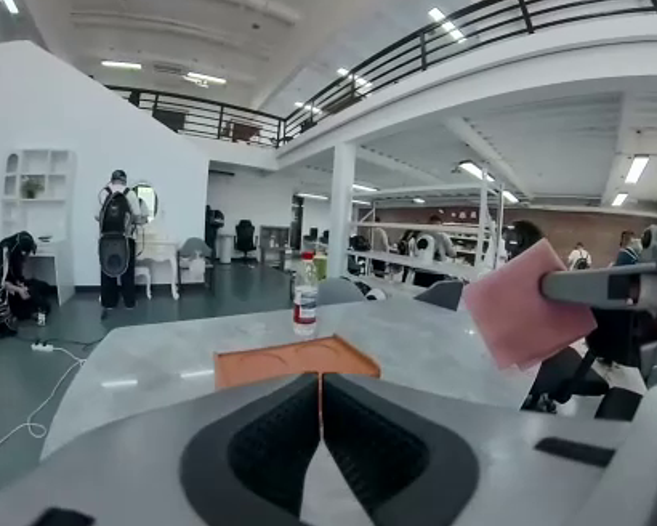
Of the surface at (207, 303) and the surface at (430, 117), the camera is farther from the surface at (207, 303).
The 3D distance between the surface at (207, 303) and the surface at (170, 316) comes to 55 cm.
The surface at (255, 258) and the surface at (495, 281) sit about 577 cm from each other.
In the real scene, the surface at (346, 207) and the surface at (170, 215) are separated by 251 cm, point to point.
